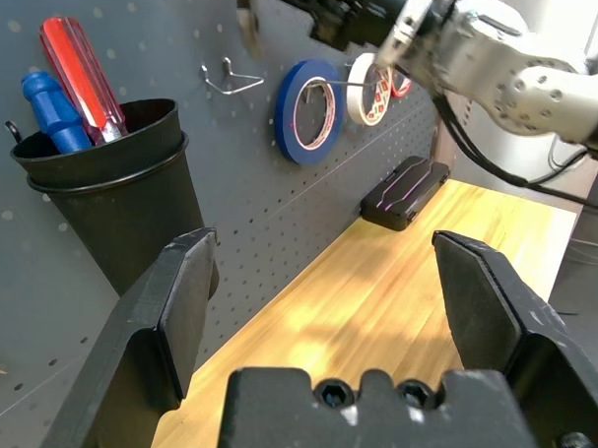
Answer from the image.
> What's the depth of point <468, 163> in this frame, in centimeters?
110.0
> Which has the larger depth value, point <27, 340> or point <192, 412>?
point <192, 412>
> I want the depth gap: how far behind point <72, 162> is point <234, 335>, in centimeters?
29.4
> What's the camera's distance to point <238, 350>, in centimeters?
45.0
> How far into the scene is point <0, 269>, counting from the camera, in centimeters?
24.3
